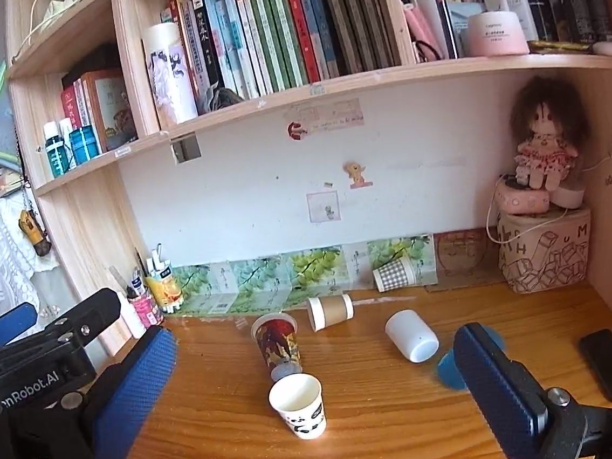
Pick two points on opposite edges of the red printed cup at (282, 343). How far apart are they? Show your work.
Actual size ≈ 6.7 cm
Endpoints: (260, 352), (296, 338)
Apparent size = √((296 − 260)² + (352 − 338)²) = 39 px
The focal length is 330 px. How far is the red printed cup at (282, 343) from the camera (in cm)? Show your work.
Distance = focal length × actual size / apparent size = 330 × 6.7 / 39 = 56.7 cm
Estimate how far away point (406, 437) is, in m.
0.382
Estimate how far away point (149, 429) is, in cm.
46.0
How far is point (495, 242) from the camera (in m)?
0.700
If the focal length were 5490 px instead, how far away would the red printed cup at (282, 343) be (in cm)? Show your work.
Distance = focal length × actual size / apparent size = 5490 × 6.7 / 39 = 943.2 cm
